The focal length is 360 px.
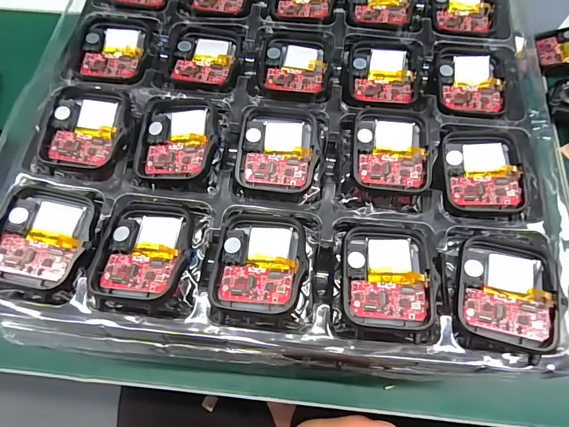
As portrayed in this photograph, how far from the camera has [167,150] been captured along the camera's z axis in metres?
0.177

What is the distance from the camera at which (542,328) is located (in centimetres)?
13.8

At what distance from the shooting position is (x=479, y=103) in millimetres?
189

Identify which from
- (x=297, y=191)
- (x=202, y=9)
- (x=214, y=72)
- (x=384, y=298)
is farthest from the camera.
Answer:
(x=202, y=9)

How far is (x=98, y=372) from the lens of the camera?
233 mm

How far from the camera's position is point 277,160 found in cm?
17.4

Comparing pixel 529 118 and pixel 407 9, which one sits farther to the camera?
pixel 407 9

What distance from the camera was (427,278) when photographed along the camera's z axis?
5.88 inches

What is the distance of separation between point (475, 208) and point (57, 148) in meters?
0.204

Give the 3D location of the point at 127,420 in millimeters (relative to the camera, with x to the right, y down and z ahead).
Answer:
(-190, 251, 452)

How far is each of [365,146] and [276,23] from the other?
0.097 meters

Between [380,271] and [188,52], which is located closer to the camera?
[380,271]

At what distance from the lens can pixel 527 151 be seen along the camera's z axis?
0.175 metres

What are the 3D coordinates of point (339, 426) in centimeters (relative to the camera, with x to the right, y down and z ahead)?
(2.5, 9.7, 16.8)

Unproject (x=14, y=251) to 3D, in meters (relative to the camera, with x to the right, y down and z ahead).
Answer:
(-0.114, 0.016, 0.156)

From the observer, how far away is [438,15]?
0.690 ft

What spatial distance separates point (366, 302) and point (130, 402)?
43.1cm

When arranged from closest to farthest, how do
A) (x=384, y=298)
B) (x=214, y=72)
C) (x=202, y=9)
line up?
(x=384, y=298) < (x=214, y=72) < (x=202, y=9)

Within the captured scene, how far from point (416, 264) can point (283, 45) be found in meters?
0.138

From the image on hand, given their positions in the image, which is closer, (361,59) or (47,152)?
(47,152)

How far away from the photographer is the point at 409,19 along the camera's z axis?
0.207 metres

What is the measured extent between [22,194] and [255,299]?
0.115 metres

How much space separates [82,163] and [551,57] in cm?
35.7
